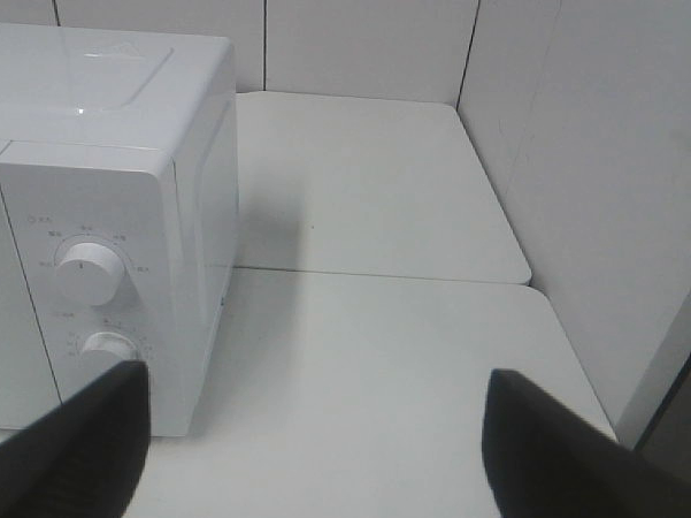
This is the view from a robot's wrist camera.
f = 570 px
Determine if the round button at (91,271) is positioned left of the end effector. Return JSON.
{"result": true}
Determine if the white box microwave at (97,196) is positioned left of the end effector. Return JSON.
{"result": true}
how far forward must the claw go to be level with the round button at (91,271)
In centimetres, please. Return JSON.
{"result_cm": 21.2}
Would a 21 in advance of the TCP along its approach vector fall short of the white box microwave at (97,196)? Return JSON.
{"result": false}
